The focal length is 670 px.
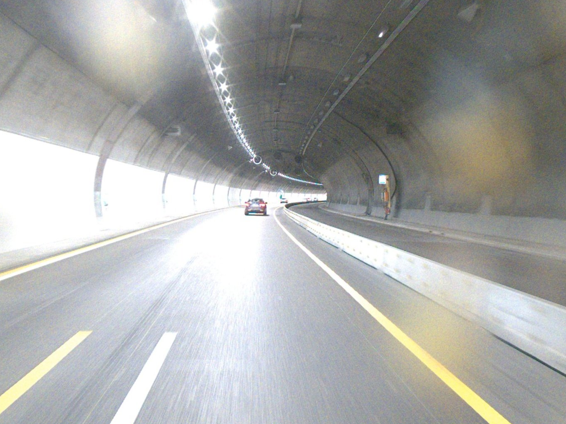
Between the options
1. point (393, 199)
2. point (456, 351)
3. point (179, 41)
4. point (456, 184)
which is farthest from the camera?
point (393, 199)

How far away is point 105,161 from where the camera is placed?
2931 cm

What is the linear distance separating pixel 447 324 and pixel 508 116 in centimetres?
1845

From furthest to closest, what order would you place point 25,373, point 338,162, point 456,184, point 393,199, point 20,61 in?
point 338,162
point 393,199
point 456,184
point 20,61
point 25,373

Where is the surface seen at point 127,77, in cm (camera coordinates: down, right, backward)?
(-457, -556, -2382)

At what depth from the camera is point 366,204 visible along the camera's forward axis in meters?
63.5

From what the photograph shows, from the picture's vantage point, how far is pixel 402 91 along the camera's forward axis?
1296 inches

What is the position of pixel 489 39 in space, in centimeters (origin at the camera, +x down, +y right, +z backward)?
(-521, 653, -2145)

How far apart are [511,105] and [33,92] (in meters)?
16.1

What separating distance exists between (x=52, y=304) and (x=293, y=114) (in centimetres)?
4772

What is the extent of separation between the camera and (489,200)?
2936 cm

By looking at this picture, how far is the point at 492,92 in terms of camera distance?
24602 millimetres

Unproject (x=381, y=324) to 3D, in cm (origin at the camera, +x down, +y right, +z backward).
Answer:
(132, 121, -839)

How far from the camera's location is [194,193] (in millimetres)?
69328

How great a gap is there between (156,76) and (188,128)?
1704 cm

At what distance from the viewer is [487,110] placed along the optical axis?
2627 centimetres

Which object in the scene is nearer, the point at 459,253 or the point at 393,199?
the point at 459,253

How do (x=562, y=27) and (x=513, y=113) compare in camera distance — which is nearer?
(x=562, y=27)

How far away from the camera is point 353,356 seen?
6.54 m

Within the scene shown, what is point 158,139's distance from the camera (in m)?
38.3

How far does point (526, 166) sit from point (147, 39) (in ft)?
47.2

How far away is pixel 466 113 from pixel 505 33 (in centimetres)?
826

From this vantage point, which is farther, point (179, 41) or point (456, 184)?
point (456, 184)
